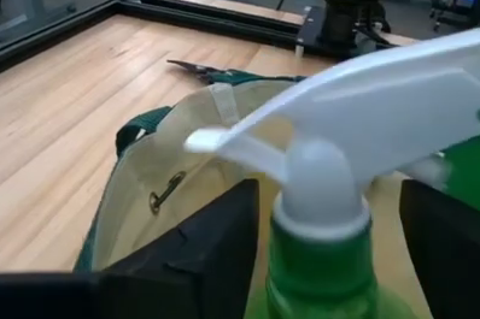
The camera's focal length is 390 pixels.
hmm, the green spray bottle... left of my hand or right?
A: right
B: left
A
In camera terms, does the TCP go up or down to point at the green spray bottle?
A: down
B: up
B
